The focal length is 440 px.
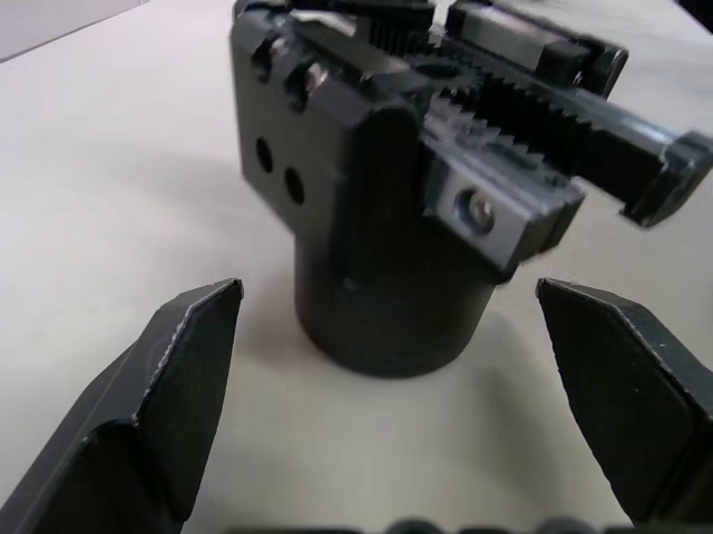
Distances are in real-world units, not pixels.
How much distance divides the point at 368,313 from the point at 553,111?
0.049m

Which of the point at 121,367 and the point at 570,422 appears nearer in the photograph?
the point at 121,367

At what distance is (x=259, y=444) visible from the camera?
0.088m

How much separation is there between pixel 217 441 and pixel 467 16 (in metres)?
0.097

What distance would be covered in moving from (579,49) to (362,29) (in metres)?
0.039

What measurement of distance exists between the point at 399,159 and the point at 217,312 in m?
0.044

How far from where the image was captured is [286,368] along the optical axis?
0.103 metres

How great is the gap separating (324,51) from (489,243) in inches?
1.46

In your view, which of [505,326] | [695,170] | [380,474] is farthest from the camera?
[505,326]

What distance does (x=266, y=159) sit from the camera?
0.081 m

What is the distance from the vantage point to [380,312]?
0.292ft

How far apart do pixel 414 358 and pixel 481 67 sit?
0.062 metres

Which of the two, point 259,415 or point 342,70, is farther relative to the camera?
point 259,415

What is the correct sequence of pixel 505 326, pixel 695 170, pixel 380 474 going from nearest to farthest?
pixel 695 170 → pixel 380 474 → pixel 505 326

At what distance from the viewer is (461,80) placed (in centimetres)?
7.3

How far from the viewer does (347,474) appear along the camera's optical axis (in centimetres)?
8.6

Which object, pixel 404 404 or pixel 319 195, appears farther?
pixel 404 404

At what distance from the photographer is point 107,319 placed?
10.8 cm

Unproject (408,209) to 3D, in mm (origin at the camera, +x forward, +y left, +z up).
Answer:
(66, -8, 8)

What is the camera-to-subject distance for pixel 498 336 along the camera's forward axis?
11.4 centimetres

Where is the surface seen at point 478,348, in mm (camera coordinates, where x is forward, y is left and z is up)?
(111, -32, -22)

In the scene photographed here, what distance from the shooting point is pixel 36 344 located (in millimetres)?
101

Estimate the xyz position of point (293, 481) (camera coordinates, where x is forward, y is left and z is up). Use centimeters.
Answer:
(8.4, 1.1, -4.2)
